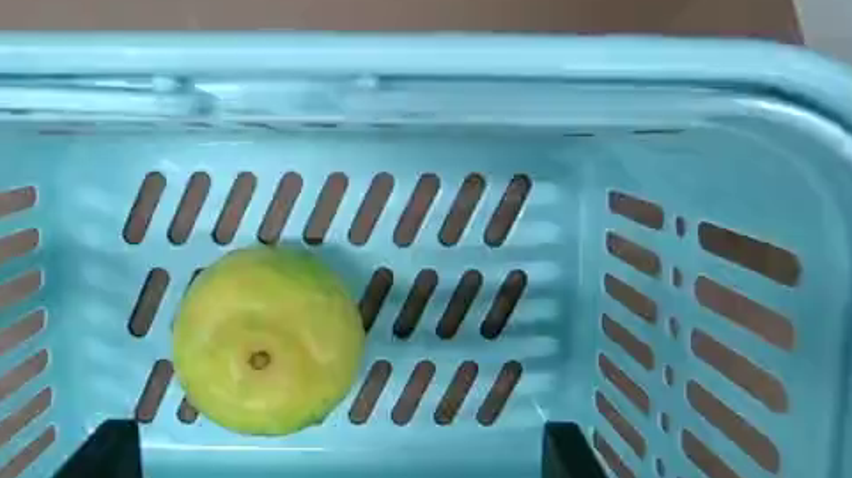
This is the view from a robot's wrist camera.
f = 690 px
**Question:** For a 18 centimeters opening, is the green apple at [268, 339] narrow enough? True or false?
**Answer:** true

